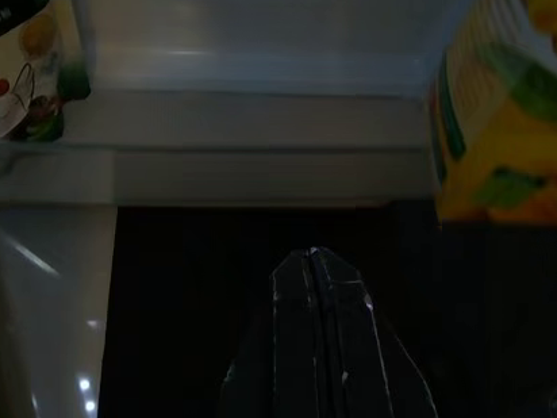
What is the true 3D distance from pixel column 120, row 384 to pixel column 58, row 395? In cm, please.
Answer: 6.8
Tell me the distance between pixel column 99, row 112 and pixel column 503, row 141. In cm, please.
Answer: 25.1
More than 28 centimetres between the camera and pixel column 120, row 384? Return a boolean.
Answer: true
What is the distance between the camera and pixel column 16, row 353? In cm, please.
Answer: 60.1
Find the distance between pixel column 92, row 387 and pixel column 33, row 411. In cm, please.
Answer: 6.6
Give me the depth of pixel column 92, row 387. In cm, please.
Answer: 60.6
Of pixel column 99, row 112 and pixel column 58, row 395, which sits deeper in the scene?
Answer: pixel column 58, row 395
